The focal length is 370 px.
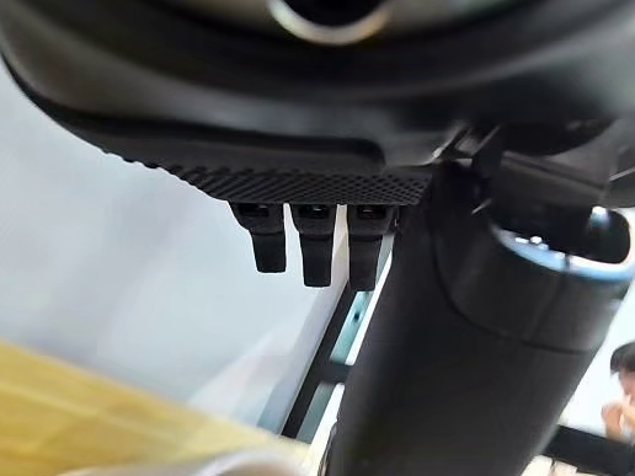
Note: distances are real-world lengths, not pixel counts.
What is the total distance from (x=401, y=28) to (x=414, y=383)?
2.20 inches

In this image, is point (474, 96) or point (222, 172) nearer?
point (474, 96)

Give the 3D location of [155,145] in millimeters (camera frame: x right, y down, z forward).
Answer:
(-27, -15, 68)

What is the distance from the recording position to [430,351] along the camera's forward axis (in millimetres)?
63

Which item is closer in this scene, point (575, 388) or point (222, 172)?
point (575, 388)

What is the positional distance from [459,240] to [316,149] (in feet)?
0.09

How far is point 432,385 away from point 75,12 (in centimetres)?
7.5

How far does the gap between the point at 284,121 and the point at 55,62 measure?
0.104 feet

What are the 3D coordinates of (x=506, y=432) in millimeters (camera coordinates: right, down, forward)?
(34, 35, 62)

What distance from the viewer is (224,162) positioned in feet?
0.23

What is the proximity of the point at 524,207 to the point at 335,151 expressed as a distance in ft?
0.10

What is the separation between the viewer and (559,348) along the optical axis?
0.181 ft

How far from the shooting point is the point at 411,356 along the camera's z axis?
6.5cm

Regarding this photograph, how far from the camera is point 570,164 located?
0.164ft

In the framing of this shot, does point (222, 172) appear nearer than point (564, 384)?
No

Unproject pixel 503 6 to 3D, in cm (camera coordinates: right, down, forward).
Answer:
(2.3, -2.8, 4.6)

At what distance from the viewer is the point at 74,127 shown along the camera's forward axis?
0.07 m

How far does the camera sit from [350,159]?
0.209 ft

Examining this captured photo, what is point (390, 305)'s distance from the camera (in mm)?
68

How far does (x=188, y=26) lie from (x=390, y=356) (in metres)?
0.06

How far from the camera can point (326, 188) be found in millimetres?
83
